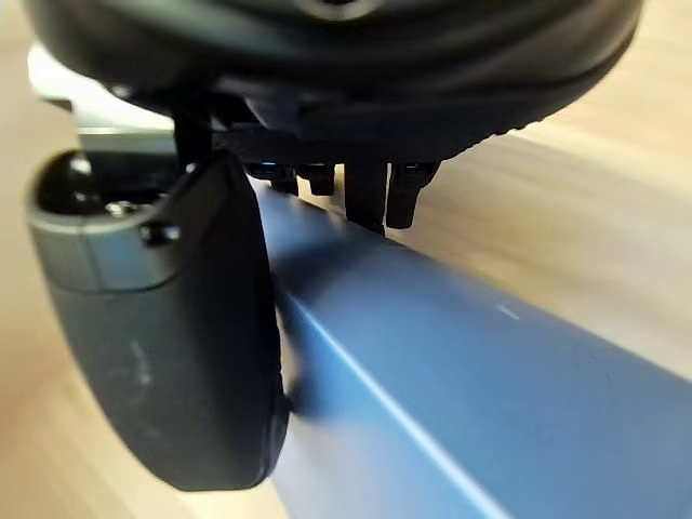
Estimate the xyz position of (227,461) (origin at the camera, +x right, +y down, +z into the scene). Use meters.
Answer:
(-0.026, 0.041, 0.067)

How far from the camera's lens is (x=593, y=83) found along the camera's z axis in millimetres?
54

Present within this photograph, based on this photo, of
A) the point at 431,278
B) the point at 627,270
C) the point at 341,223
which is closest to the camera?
the point at 431,278

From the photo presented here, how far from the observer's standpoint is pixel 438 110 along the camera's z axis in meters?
0.05

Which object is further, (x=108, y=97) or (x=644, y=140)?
(x=644, y=140)

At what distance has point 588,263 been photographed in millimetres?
153

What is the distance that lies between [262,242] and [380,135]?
0.03m

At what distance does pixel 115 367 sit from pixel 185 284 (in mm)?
19

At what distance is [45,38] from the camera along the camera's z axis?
0.04 m

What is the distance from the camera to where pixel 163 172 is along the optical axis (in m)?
0.05

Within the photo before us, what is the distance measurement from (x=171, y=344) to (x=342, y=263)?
4.1 centimetres

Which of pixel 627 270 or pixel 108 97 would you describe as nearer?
pixel 108 97

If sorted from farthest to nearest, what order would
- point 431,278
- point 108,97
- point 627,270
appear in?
point 627,270
point 431,278
point 108,97

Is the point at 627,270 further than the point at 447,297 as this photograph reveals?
Yes

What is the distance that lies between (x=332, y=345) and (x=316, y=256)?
0.03 meters

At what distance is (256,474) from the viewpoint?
0.07 meters

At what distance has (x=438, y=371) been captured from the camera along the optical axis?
0.185ft

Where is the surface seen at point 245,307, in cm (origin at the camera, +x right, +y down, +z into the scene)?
(-2.1, 0.9, 6.3)

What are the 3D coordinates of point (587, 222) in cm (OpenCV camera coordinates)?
(11.2, -1.9, 15.6)

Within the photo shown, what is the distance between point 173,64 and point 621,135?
0.640 feet

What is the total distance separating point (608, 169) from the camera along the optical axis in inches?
6.15

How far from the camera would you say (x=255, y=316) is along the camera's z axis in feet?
0.22

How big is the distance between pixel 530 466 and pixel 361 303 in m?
0.04
